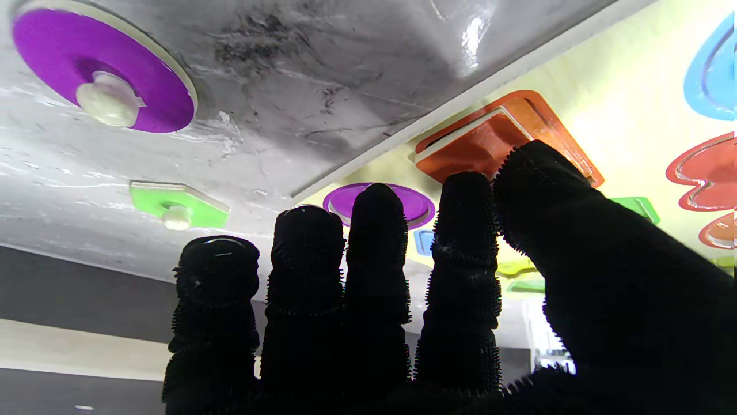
* **camera-to-spot at x=109, y=177 distance:** 143 mm
* **the spot at x=32, y=91 range from camera:** 95 mm
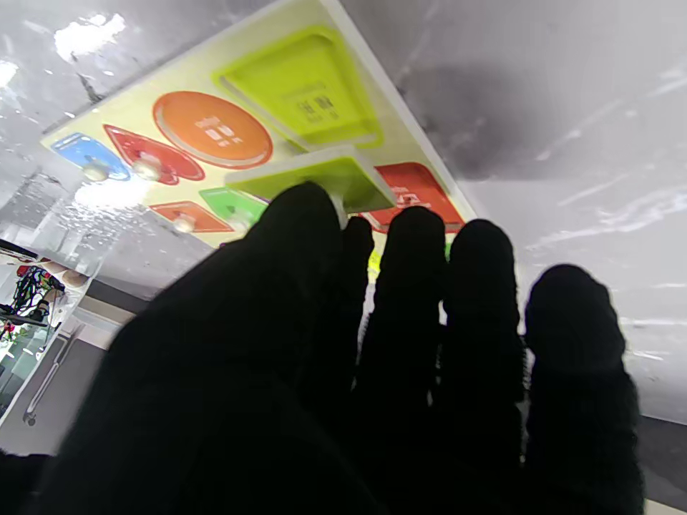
* **camera-to-spot at x=334, y=41 distance:** 105 mm
* **the spot at x=444, y=73 range from camera:** 106 mm
